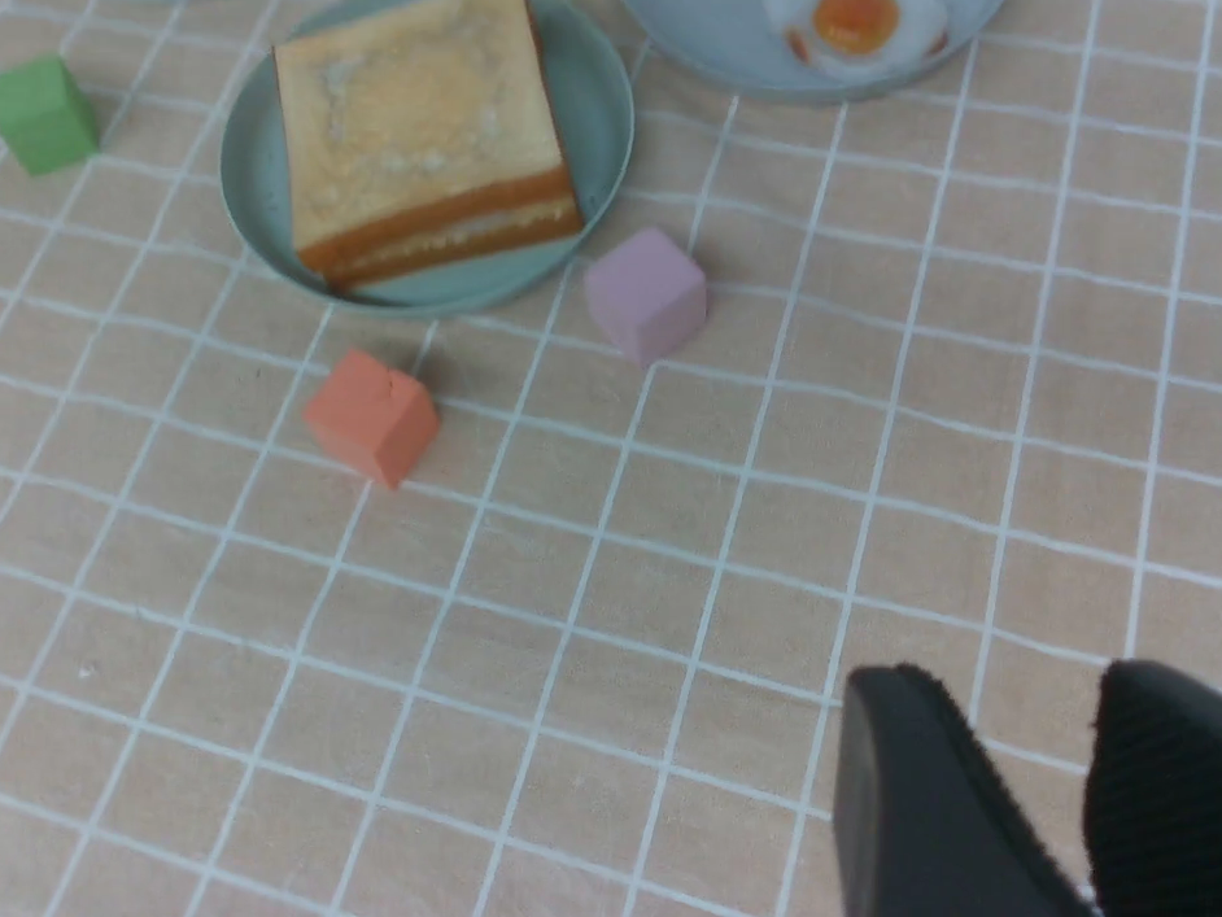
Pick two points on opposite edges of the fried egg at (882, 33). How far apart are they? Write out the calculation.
Physical size ≈ 7.4 cm
Opposite edges: (777, 33), (946, 33)
Apparent size = 946 − 777 = 169 px
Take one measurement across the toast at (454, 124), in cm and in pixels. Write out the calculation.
Physical size ≈ 11.4 cm
Opposite edges: (290, 165), (549, 101)
Apparent size = √((549 − 290)² + (165 − 101)²) = 267 px
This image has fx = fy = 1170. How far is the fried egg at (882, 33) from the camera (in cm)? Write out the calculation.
Distance = focal length × physical size / apparent size = 1170 × 7.4 / 169 = 51.2 cm
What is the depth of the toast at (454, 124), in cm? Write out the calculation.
Distance = focal length × physical size / apparent size = 1170 × 11.4 / 267 = 50.0 cm
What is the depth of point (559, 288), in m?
0.505
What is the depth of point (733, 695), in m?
0.421
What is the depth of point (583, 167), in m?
0.526
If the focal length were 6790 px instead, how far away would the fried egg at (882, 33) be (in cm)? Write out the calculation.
Distance = focal length × physical size / apparent size = 6790 × 7.4 / 169 = 297.3 cm
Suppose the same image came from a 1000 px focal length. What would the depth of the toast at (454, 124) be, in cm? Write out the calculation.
Distance = focal length × physical size / apparent size = 1000 × 11.4 / 267 = 42.7 cm
